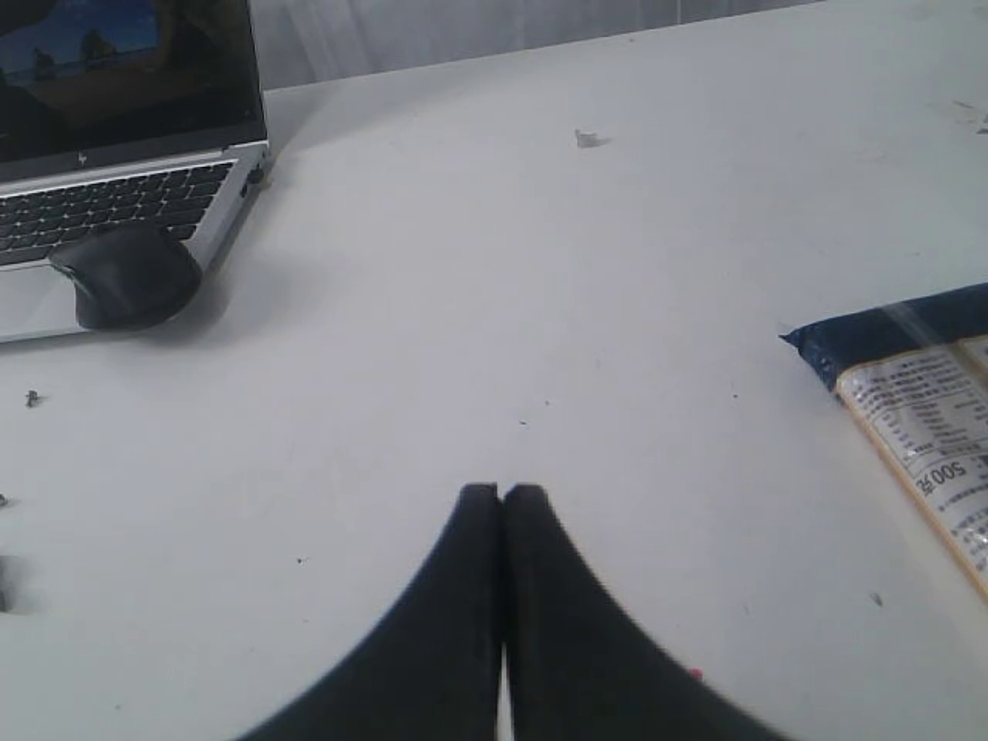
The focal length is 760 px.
[request] How far forward until the jaws are level with the long packet at (911,402), in centimetres?
[reply] 15.0 cm
[request] Along the gripper's pointing direction, would the black mouse at (125,277) lie beyond a 20 cm advance? (Y/N)
[reply] Y
[request] Determine the left-right offset of the long packet at (911,402) from the fingertips. (Unit: centimetres)
[reply] 15.0 cm right
[request] Is the black mouse at (125,277) further left than the gripper is? (Y/N)
[reply] Y
